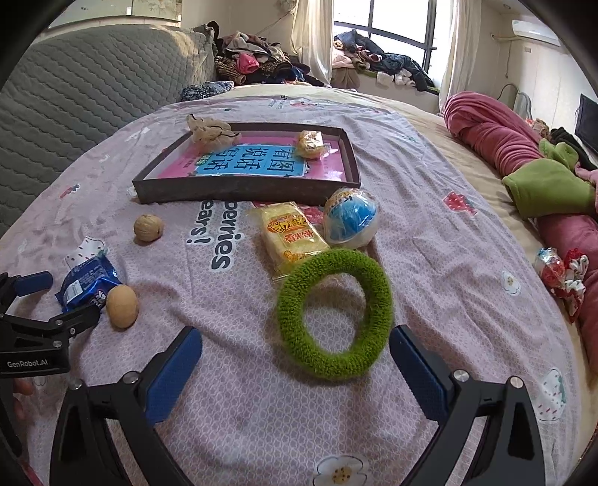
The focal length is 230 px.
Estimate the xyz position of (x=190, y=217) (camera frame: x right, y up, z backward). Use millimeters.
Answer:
(-121, 51, -239)

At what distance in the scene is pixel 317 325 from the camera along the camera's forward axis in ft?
0.483

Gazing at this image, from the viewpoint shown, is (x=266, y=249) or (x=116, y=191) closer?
(x=266, y=249)

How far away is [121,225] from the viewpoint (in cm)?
21.9

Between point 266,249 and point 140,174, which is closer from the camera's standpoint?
point 266,249

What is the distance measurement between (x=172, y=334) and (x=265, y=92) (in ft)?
4.044

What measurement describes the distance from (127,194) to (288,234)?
0.916 feet

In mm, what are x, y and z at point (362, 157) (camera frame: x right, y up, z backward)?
(114, 181, -359)

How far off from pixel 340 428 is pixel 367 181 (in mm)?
300

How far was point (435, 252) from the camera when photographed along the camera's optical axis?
205mm

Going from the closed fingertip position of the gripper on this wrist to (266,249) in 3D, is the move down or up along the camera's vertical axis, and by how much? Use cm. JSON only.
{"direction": "up", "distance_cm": 4.7}

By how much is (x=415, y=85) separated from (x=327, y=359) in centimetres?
304.7

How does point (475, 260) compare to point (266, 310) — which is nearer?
point (266, 310)

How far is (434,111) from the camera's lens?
2.008 m

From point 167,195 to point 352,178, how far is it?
0.244 m

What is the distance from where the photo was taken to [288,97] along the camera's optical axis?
2.295 ft

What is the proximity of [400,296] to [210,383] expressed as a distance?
0.143 m

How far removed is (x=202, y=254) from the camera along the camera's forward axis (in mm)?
193

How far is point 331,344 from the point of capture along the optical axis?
139 millimetres

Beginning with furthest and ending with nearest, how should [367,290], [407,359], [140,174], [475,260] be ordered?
[140,174], [475,260], [367,290], [407,359]

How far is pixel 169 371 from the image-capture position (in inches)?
2.91

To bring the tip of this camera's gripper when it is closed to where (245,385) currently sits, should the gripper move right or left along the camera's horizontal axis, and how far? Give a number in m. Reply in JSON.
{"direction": "left", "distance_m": 0.031}

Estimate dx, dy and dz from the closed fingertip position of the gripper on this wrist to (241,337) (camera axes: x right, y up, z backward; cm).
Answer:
(-3.6, -1.1, -0.7)

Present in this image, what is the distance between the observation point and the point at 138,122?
1.731 feet

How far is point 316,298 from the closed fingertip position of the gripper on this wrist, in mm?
35

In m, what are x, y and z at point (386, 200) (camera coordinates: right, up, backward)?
(0.113, 0.077, -0.269)

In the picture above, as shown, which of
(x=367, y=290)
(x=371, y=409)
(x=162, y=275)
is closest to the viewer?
(x=371, y=409)
